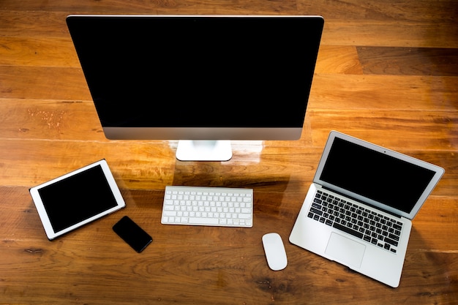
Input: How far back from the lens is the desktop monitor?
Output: 5.4 feet
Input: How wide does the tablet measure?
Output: 0.5 feet
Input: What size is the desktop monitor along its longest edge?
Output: 2.0 feet
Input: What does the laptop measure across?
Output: 1.0 feet
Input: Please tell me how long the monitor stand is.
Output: 0.6 feet
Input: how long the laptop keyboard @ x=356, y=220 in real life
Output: 0.9 feet
